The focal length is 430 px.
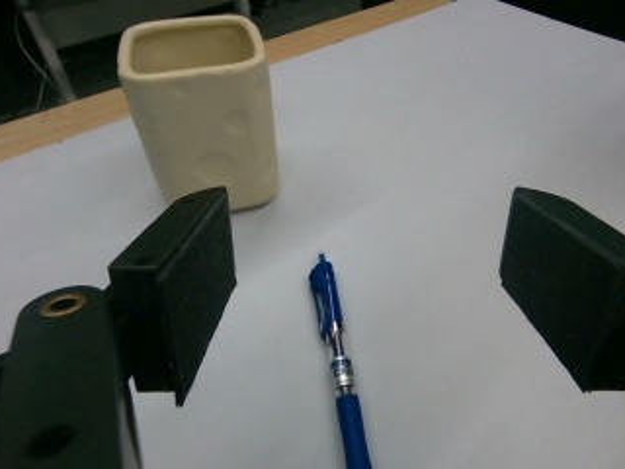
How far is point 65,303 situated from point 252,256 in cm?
21.2

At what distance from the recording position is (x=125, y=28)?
1616 millimetres

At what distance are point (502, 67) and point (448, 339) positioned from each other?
36.4 cm

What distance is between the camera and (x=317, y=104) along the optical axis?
0.418 meters

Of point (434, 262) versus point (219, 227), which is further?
point (434, 262)

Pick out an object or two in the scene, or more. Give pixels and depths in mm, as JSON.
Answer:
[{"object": "pen", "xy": [340, 372], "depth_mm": 218}, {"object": "cup", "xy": [200, 108], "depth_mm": 245}]

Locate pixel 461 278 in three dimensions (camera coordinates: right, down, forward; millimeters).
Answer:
(96, 28, 265)

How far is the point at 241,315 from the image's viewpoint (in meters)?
0.255

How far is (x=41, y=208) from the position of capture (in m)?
0.330

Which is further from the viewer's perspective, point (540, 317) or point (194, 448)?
point (194, 448)

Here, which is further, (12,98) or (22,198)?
(12,98)

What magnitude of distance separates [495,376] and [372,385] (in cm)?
6.6

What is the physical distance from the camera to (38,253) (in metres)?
0.298

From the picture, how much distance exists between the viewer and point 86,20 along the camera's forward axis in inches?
59.92

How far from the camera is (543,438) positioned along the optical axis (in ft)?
0.647

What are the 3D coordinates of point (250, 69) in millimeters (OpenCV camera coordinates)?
(-34, -92, 239)

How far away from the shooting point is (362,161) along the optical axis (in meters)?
0.354

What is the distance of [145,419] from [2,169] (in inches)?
10.63
